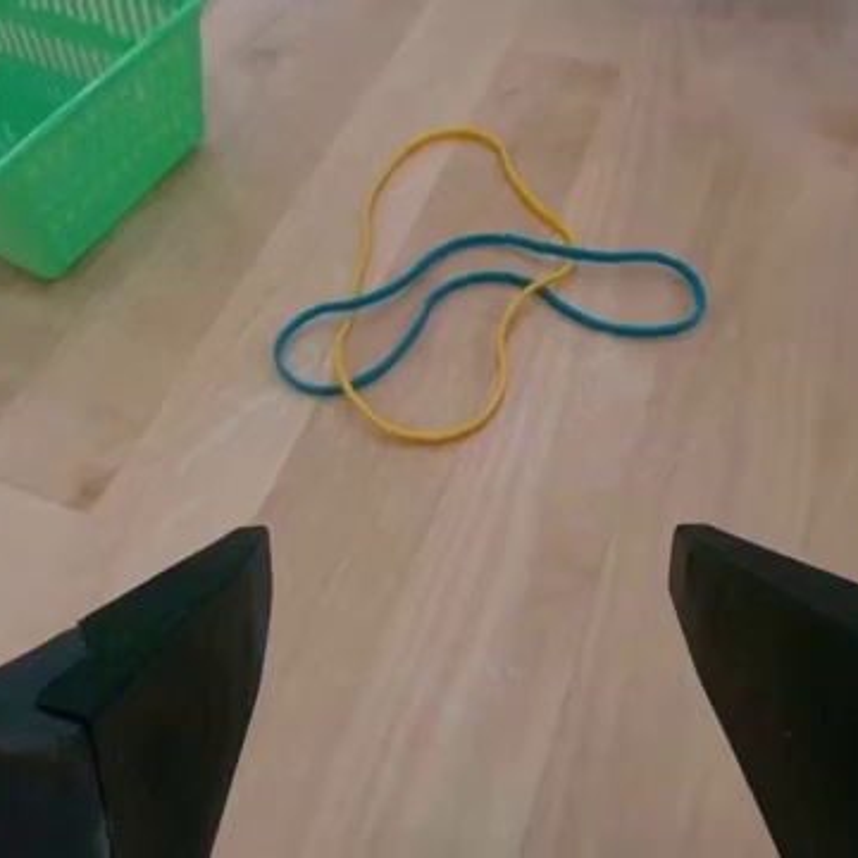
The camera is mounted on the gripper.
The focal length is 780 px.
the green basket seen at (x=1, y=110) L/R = left
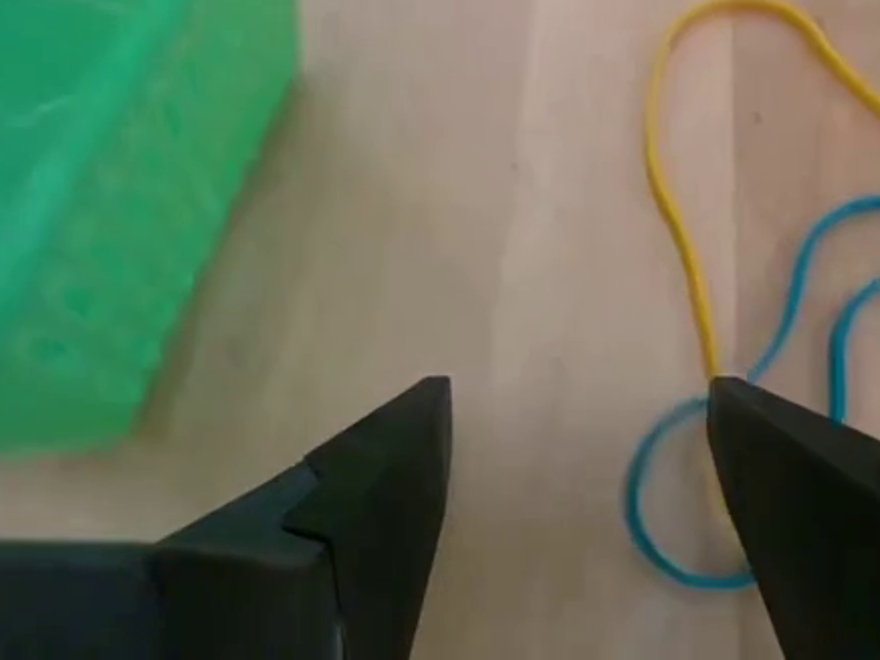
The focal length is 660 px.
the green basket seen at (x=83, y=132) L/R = left
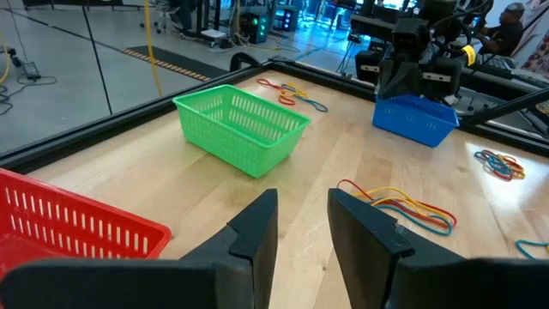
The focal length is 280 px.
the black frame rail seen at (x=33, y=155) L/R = left
